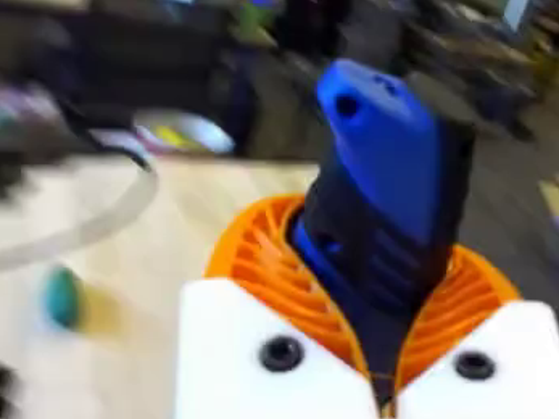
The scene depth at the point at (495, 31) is 16.0 feet.
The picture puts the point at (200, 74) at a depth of 6.9 feet.
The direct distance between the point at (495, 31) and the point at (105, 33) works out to 13.1 feet.
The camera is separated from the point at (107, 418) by 1.8 feet.
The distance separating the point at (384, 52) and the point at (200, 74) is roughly 9.1 feet.
